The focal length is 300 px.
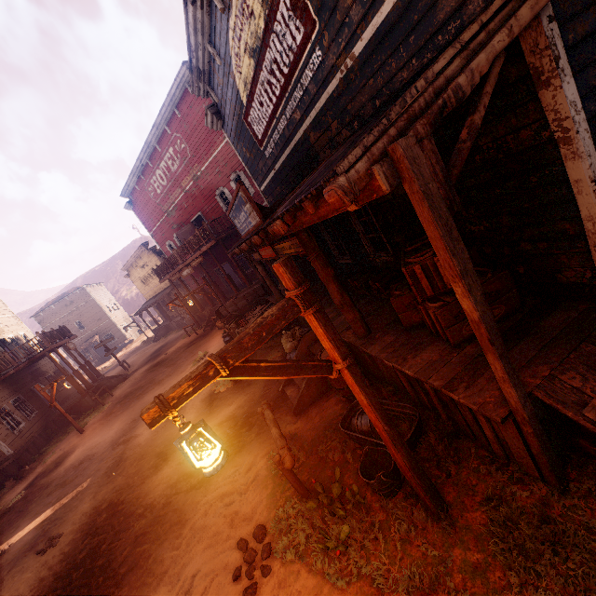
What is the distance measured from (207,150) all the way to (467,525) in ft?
66.0

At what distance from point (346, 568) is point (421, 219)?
3.92m

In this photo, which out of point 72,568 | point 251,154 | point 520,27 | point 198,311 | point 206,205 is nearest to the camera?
point 520,27

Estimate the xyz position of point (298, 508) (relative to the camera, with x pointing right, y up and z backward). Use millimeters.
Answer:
(7, -3133, -4426)

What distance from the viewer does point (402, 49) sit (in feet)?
11.8

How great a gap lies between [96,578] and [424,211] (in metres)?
8.31

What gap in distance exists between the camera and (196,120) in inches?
679

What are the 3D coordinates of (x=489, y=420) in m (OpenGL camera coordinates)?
(2.08, -1.33, -3.25)

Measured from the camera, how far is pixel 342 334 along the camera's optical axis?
6301 mm

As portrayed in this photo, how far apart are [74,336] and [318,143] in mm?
25874

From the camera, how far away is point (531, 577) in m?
2.49

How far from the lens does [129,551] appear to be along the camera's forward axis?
18.9ft

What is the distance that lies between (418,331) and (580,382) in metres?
2.15

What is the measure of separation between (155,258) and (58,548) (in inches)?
1015

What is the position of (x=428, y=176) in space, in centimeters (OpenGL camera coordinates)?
(94, 87, -214)

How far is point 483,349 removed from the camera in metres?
2.61

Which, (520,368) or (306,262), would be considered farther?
(306,262)

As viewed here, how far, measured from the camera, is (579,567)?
8.14ft

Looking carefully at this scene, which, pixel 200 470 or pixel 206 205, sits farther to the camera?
pixel 206 205

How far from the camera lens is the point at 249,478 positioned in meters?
5.64

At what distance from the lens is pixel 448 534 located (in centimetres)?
318

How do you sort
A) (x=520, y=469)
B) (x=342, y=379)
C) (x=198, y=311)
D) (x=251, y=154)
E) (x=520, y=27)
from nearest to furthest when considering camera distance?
(x=520, y=27), (x=520, y=469), (x=342, y=379), (x=251, y=154), (x=198, y=311)

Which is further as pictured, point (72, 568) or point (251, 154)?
point (251, 154)
